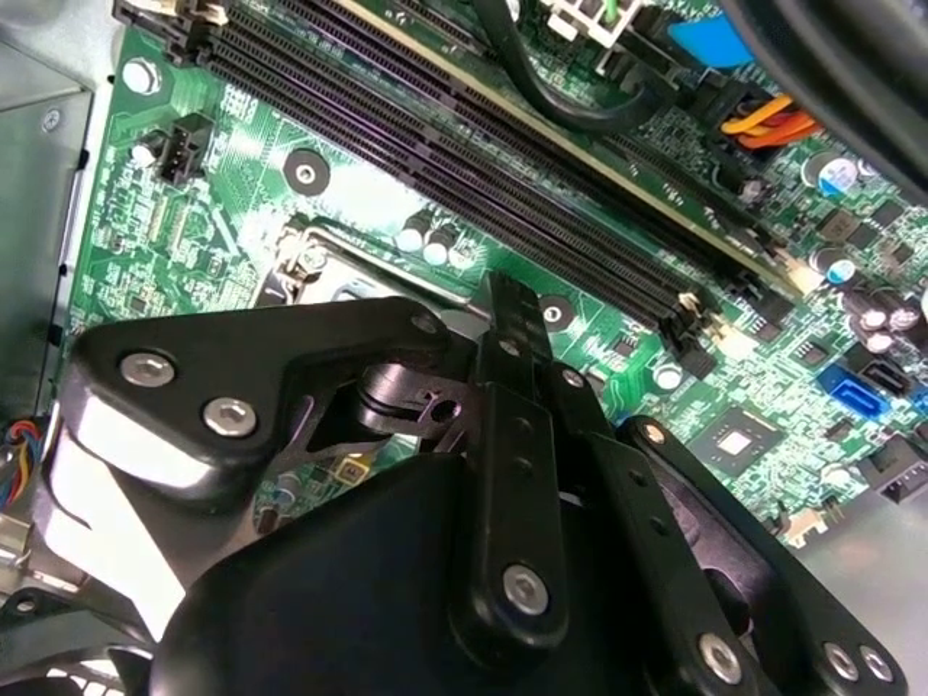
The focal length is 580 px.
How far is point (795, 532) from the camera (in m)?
0.188
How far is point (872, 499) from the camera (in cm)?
18.1
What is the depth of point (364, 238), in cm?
15.3
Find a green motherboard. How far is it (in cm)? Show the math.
Location: (192, 242)
Edges: (107, 127), (847, 323)
Apparent size = √((847 - 107)² + (323 - 127)²) = 766 px
Physical size ≈ 19.9 cm
Distance from the camera = focal length × physical size / apparent size = 580 × 19.9 / 766 = 15.1 cm
